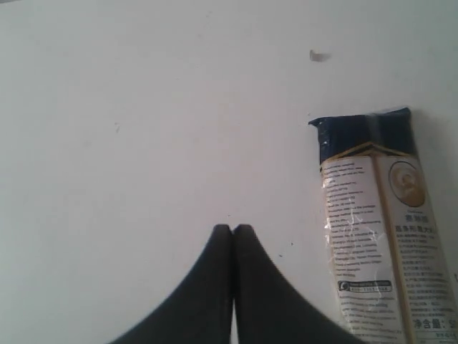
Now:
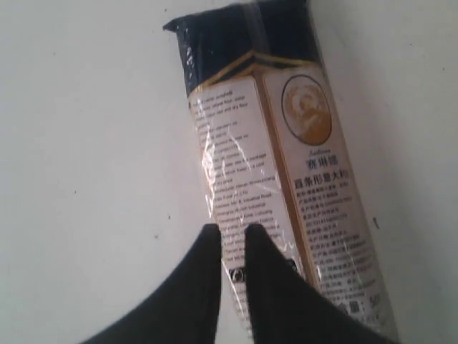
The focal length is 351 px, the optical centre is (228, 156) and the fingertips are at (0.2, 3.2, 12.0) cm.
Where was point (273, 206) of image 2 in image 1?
[377, 241]
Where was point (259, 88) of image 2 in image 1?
[373, 164]
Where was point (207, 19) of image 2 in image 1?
[342, 120]
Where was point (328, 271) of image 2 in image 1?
[417, 293]
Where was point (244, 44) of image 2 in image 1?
[365, 137]
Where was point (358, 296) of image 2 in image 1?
[440, 315]
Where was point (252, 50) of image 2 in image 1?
[371, 141]
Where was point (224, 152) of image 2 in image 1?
[344, 200]
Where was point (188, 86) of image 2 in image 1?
[322, 157]
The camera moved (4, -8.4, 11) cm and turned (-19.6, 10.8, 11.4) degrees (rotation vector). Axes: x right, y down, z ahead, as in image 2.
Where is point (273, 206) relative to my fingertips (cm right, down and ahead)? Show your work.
In image 1: (377, 241)
Lens distortion: small
Without the rotation = (377, 241) rotated by (19.6, -10.8, -11.4) degrees = (304, 96)
Disparity in y = 96 - 206 = -110 px
Pixels from centre = 96 - 156 = -60 px
Depth = (focal length * move down - pixels from centre * move ahead) / disparity = (351 * (-8.4) - (-60) * 11) / (-110) = (-2948.4 - (-660)) / (-110) = -2288.4 / (-110) = 20.8 cm
Right of the camera = (x - centre x) * depth / focal length = (273 - 228) * 20.8 / 351 = 2.7 cm
Down from the camera = (y - centre y) * depth / focal length = (206 - 156) * 20.8 / 351 = 3.0 cm
From the fingertips = (right, down, depth) - fingertips = (2.7, 3.0, 20.8) - (0.2, 3.2, 12.0) = (2.5, -0.2, 8.8) cm
Would closing now pinch that exact spot? no
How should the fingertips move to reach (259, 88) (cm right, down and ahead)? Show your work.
In image 1: (373, 164)
Lens distortion: small
Without the rotation = (373, 164) rotated by (19.6, -10.8, -11.4) degrees = (293, 20)
Disparity in y = 20 - 88 = -68 px
Pixels from centre = 20 - 156 = -136 px
Depth = (focal length * move down - pixels from centre * move ahead) / disparity = (351 * (-8.4) - (-136) * 11) / (-68) = (-2948.4 - (-1496)) / (-68) = -1452.4 / (-68) = 21.4 cm
Right of the camera = (x - centre x) * depth / focal length = (259 - 228) * 21.4 / 351 = 1.9 cm
Down from the camera = (y - centre y) * depth / focal length = (88 - 156) * 21.4 / 351 = -4.1 cm
From the fingertips = (right, down, depth) - fingertips = (1.9, -4.1, 21.4) - (0.2, 3.2, 12.0) = (1.7, -7.3, 9.4) cm
Would closing now pinch that exact spot? no
